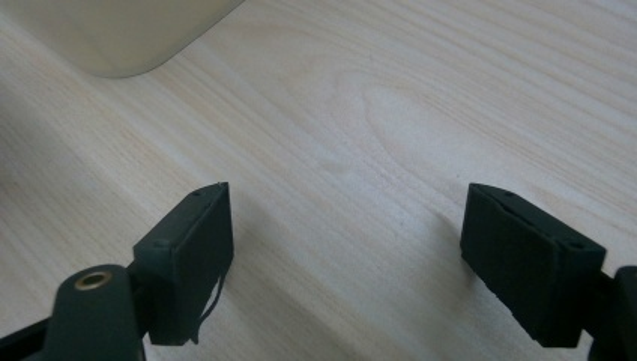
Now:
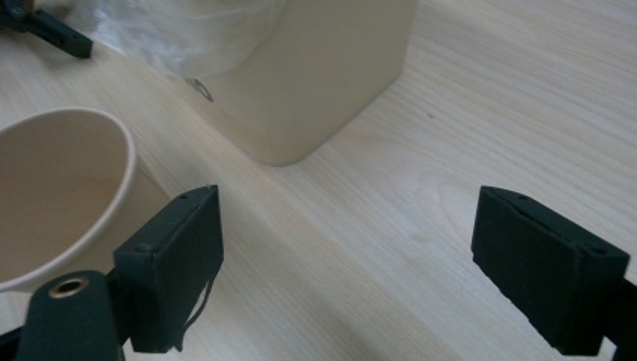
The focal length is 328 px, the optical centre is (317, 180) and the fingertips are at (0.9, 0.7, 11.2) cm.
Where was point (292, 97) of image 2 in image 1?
out of view
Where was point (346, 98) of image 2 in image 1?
out of view
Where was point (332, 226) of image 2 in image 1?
[200, 160]
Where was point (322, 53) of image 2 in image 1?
out of view
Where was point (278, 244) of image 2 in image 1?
[112, 194]
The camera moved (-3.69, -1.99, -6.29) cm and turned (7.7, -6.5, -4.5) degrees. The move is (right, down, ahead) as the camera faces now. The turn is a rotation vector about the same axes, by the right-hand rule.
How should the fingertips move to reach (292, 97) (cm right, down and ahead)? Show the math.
Match in image 1: out of view, so can't triangulate
Depth ≈ 16.4 cm
Right of the camera = (x − centre x) × depth ÷ focal length = (292 − 317) × 16.4 ÷ 328 = -1.2 cm
Down from the camera = (y − centre y) × depth ÷ focal length = (97 − 180) × 16.4 ÷ 328 = -4.1 cm
From the fingertips = (right, down, depth) − fingertips = (-1.2, -4.1, 16.4) − (0.9, 0.7, 11.2) = (-2.1, -4.8, 5.2) cm
Between the fingers? no
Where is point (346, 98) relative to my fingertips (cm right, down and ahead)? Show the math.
Match in image 1: out of view, so can't triangulate
Depth ≈ 20.0 cm
Right of the camera = (x − centre x) × depth ÷ focal length = (346 − 317) × 20.0 ÷ 328 = 1.8 cm
Down from the camera = (y − centre y) × depth ÷ focal length = (98 − 180) × 20.0 ÷ 328 = -5.0 cm
From the fingertips = (right, down, depth) − fingertips = (1.8, -5.0, 20.0) − (0.9, 0.7, 11.2) = (0.9, -5.7, 8.8) cm
Between the fingers? no
